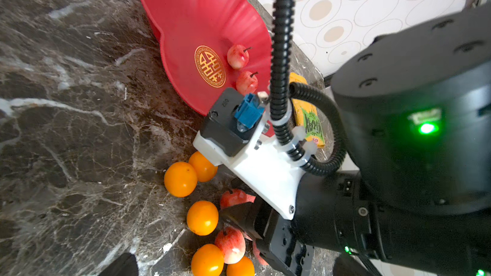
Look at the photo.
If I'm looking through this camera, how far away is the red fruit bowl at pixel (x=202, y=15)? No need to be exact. It's about 0.30 meters away.
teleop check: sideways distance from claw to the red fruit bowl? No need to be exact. Roughly 0.05 meters left for the red fruit bowl.
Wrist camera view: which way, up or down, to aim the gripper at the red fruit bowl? Up, in its own frame.
